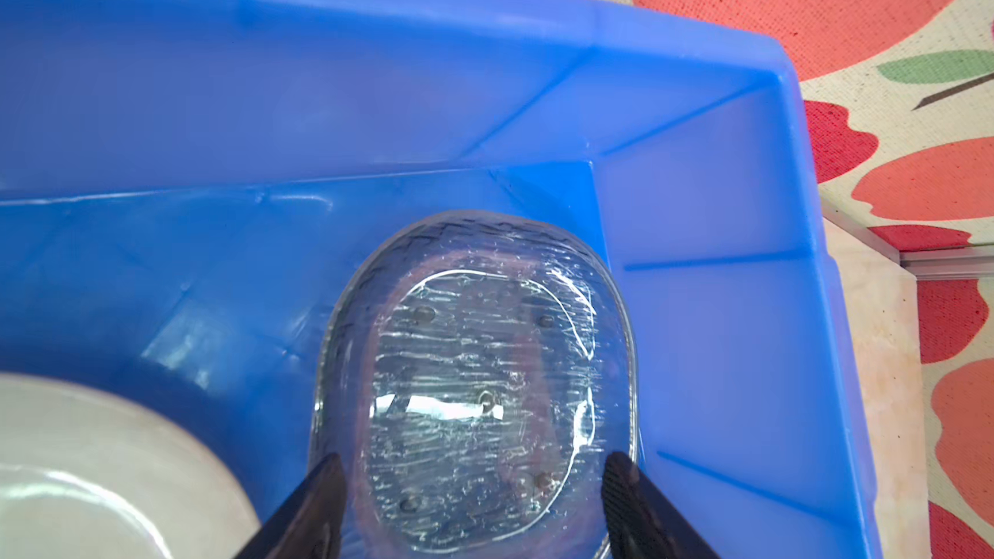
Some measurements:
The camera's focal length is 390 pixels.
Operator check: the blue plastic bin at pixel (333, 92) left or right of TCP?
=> left
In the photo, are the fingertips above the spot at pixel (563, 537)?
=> yes
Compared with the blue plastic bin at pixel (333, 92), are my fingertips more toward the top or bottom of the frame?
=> bottom
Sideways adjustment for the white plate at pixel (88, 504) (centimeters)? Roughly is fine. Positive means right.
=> -10
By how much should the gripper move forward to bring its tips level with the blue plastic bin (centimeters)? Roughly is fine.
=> 3
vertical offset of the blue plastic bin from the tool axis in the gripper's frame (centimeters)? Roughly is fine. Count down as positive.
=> -8
